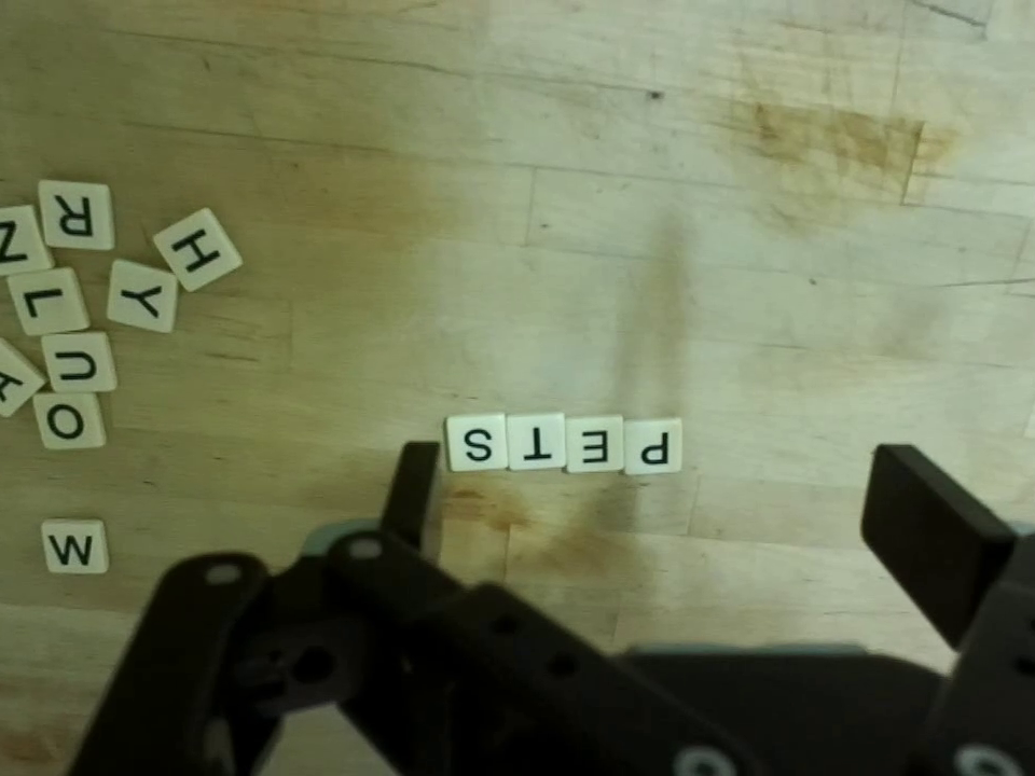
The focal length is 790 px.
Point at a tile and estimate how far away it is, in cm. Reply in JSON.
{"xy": [4, 227], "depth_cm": 22.6}
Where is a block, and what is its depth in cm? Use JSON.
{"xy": [0, 375], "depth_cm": 24.1}
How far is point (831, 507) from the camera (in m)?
0.27
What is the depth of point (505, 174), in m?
0.23
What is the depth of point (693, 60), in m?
0.22
